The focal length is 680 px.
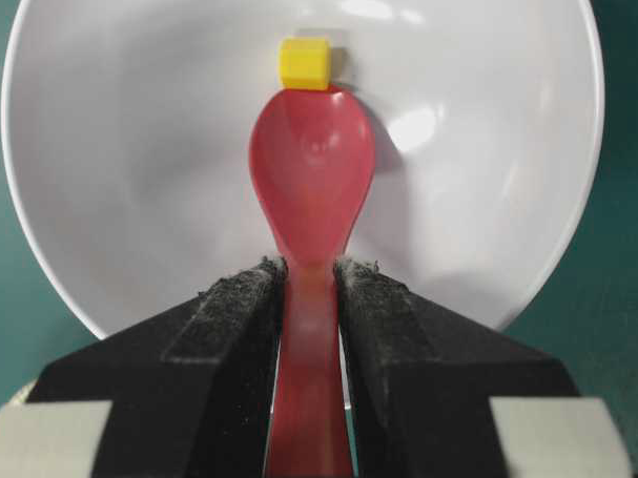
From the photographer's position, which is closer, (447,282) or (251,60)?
(447,282)

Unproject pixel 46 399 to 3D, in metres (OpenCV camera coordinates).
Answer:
(-0.031, 0.019, 0.079)

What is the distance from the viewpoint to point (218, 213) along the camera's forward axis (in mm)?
224

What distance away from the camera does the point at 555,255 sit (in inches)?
6.40

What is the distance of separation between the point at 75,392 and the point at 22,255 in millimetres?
201

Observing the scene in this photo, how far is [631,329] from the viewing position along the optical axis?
0.736 feet

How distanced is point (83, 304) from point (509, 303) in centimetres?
11.2

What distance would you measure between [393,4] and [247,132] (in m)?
0.061

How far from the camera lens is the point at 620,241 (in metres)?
0.224

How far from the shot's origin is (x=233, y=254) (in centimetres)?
22.0

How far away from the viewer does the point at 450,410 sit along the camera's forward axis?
0.077 meters

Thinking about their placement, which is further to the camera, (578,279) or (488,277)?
(578,279)

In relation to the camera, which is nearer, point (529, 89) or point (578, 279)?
point (529, 89)

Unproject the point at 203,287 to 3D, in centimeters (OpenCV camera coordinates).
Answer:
(-3.5, 1.5, 21.0)

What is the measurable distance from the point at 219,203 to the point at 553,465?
0.169m

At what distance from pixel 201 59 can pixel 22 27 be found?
58 millimetres

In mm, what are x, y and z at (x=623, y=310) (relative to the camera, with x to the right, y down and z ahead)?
(100, 24, 225)

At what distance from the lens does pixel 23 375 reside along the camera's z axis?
0.863 ft

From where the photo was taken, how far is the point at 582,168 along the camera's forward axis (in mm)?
158

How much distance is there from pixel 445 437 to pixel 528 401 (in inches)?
0.46

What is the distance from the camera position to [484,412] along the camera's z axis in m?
0.077
